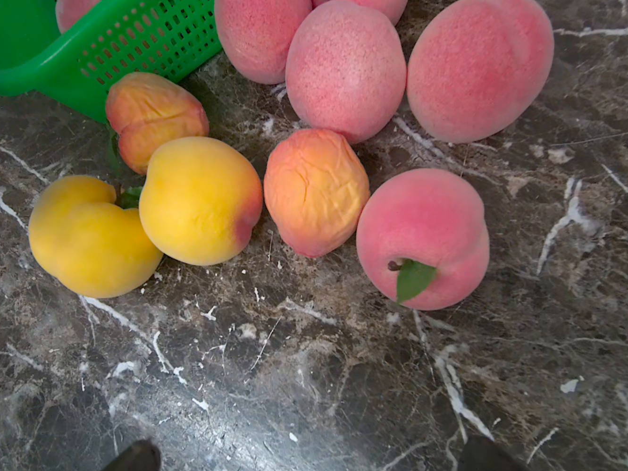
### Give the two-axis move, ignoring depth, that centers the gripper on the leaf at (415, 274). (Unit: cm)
right 5.3 / up 1.4

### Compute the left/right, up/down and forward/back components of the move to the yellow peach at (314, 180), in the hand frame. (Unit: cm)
right 0.0 / up 5.1 / forward 12.3

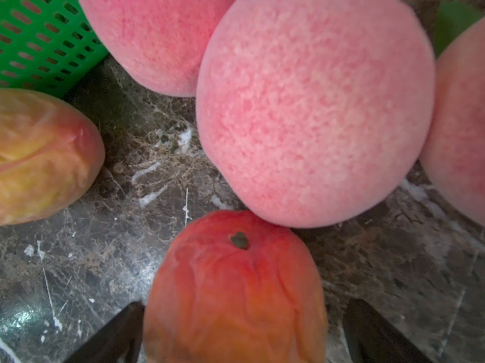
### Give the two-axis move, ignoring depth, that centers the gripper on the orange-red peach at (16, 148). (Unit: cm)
left 11.2 / up 5.3

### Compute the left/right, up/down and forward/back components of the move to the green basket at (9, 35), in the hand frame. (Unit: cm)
left 11.9 / up 9.9 / forward 6.7

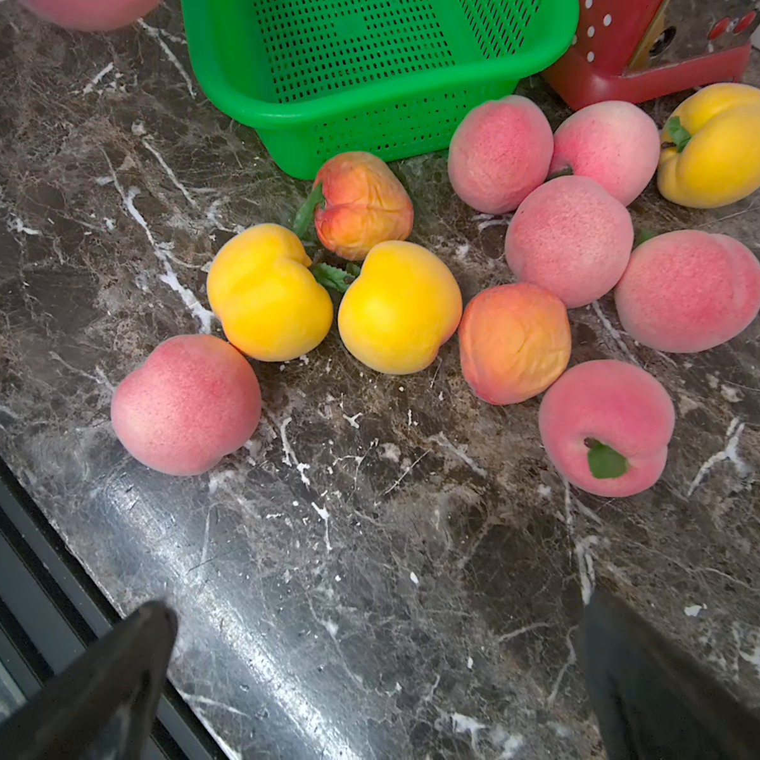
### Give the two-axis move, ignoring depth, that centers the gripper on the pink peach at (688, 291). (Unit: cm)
right 18.9 / up 1.4

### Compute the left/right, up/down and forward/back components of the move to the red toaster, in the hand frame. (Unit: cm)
right 20.1 / up 15.1 / forward 32.8

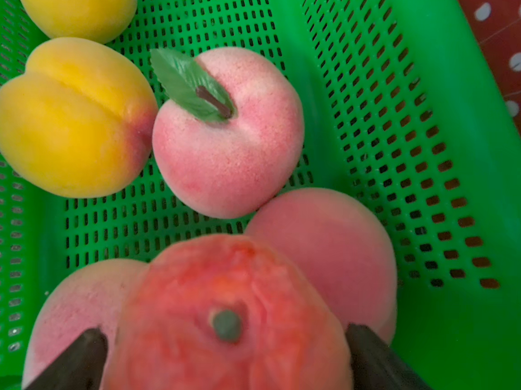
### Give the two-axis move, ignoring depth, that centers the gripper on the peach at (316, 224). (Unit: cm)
right 3.7 / up 1.2

